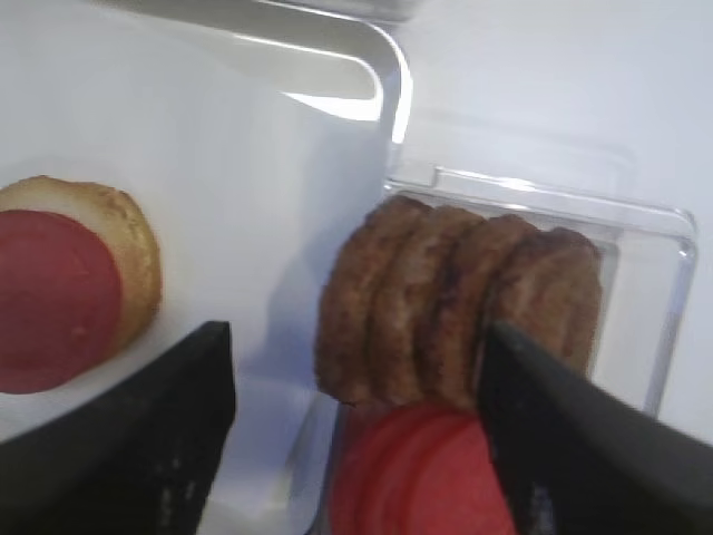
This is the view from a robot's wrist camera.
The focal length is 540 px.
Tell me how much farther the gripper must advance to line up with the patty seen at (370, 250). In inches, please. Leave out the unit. 3.1
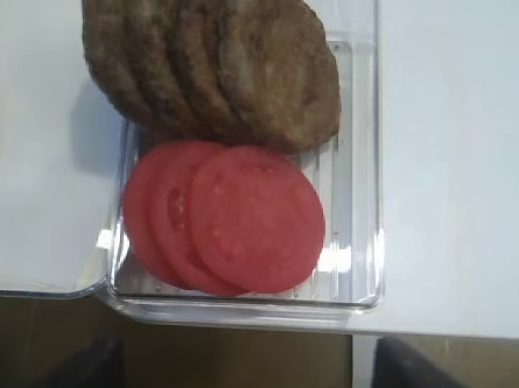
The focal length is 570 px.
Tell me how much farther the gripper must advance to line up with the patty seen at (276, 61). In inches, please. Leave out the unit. 8.6
